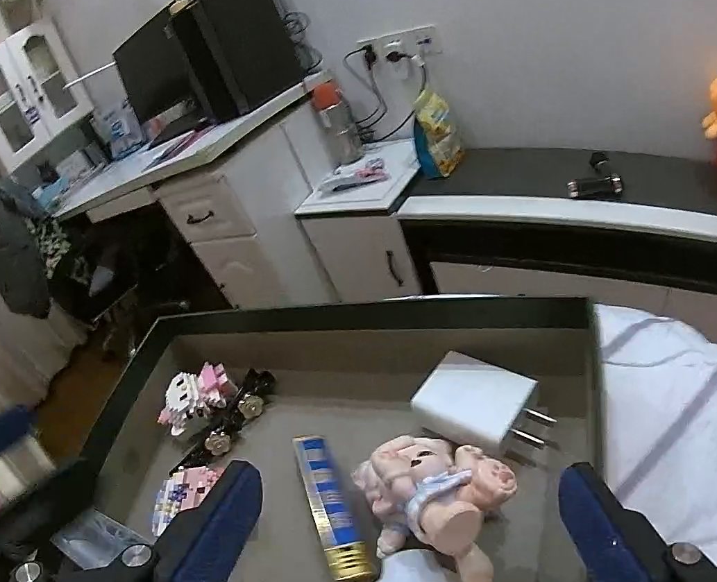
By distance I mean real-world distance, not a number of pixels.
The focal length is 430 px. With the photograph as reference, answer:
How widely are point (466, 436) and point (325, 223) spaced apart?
0.990m

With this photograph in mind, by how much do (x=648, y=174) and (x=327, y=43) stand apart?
96.3cm

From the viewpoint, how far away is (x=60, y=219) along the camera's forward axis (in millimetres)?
1538

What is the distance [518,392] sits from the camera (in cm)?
17.8

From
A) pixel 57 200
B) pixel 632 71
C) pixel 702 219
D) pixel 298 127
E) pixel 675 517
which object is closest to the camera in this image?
pixel 675 517

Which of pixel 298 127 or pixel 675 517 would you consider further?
pixel 298 127

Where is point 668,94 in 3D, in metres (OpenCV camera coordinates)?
(0.732, -0.529, 0.776)

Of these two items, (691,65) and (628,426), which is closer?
(628,426)

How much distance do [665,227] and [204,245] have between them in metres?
1.145

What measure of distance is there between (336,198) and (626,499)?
104.9cm

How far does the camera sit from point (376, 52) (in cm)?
109.7

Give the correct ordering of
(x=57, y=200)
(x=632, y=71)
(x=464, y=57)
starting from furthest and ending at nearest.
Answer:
(x=57, y=200), (x=464, y=57), (x=632, y=71)

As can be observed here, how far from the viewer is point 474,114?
110.7 centimetres

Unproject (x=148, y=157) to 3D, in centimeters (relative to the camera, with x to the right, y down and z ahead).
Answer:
(-71.5, -47.1, 128.9)

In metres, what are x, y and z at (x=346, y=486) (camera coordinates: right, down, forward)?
(-0.008, 0.096, 0.197)

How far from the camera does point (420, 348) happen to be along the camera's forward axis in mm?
215

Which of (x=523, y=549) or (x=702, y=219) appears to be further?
(x=702, y=219)

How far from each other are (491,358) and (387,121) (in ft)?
3.871

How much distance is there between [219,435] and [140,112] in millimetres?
1674

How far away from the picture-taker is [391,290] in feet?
3.986

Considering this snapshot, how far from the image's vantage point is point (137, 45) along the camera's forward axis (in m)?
1.225

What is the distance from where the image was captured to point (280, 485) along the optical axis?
0.210 metres

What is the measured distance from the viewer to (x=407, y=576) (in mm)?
124
